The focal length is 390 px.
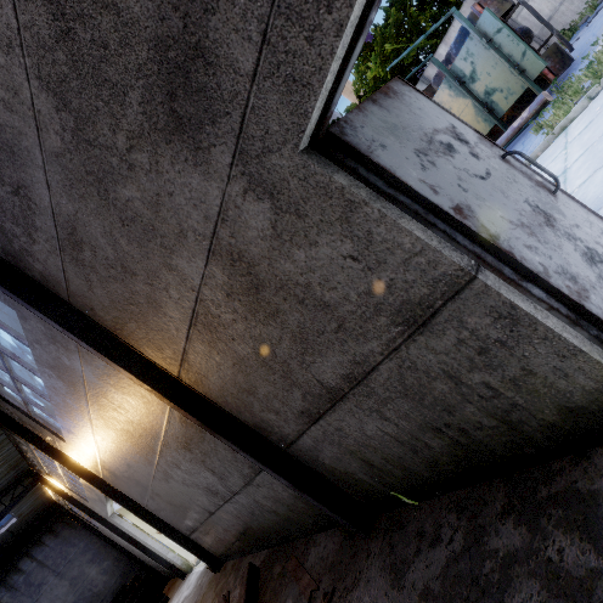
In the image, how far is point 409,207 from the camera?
1876 millimetres

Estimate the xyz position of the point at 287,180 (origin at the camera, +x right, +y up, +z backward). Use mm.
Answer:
(-67, 593, -1968)

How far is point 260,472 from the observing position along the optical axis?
15.2 ft

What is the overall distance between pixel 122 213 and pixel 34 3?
1.11 m

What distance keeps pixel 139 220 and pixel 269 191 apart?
1.13 meters

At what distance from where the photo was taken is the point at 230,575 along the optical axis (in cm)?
831

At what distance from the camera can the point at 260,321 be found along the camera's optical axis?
277 centimetres

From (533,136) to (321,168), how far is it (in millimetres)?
9456

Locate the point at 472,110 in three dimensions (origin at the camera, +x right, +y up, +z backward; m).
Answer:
(5.06, 5.63, -11.69)

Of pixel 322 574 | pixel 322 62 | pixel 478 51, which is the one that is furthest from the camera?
pixel 478 51

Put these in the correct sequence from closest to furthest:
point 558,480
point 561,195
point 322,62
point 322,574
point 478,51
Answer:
point 322,62
point 558,480
point 561,195
point 322,574
point 478,51

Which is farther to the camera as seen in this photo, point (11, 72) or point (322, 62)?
point (11, 72)

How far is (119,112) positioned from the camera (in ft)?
7.24

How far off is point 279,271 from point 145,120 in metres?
1.07

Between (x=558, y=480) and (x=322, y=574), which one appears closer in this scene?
(x=558, y=480)

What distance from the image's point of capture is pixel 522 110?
1082 cm

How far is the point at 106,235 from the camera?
9.83 ft

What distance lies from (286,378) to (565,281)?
1.99 metres

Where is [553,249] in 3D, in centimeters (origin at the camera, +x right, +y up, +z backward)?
(137, 28, -209)

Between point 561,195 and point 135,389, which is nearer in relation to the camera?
point 561,195

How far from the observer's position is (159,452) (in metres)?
6.06

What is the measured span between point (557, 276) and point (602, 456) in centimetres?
102

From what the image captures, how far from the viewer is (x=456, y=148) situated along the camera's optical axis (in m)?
2.38
